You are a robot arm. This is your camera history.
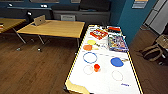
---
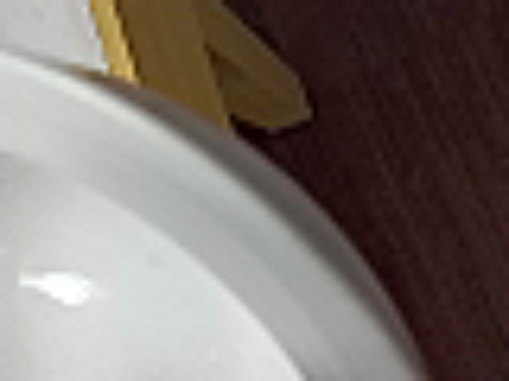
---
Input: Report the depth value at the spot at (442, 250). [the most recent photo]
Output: 99.8 cm
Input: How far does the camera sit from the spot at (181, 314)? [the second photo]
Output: 14.2 cm
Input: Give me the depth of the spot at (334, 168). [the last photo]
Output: 104.8 cm
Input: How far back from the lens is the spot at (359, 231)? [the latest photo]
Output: 103.9 cm
